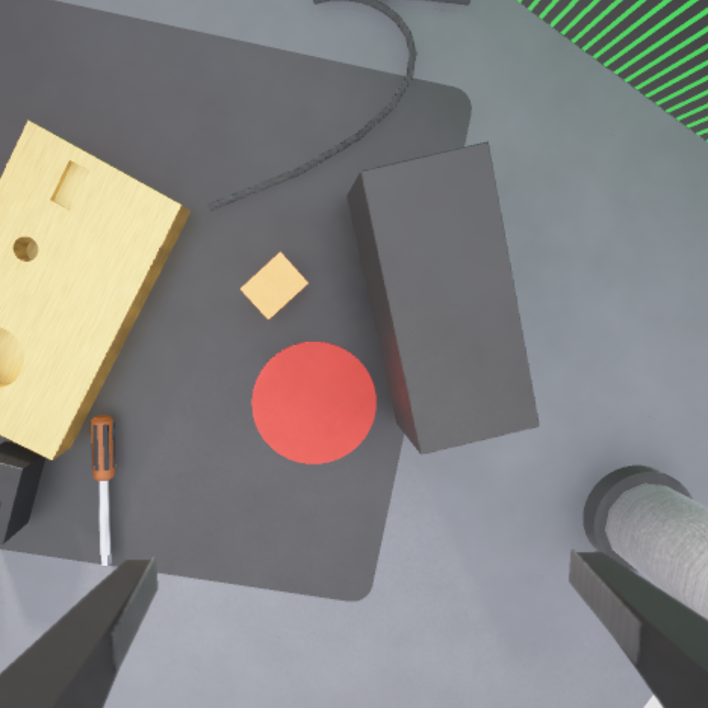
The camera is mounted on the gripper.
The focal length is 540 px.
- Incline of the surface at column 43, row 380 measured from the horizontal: 0 degrees
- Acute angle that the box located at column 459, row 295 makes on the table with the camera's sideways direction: 77 degrees
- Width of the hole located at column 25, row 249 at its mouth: 1.8 centimetres
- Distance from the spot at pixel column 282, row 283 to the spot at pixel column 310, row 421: 12.3 centimetres
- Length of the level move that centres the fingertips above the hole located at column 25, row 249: 23.0 centimetres
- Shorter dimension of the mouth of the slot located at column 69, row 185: 1.6 centimetres
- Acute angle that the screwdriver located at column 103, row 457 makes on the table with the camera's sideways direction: 88 degrees
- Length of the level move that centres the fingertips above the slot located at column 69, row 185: 22.4 centimetres
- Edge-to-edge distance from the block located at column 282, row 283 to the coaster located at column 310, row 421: 2.9 centimetres
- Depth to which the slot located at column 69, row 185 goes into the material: 0.6 centimetres
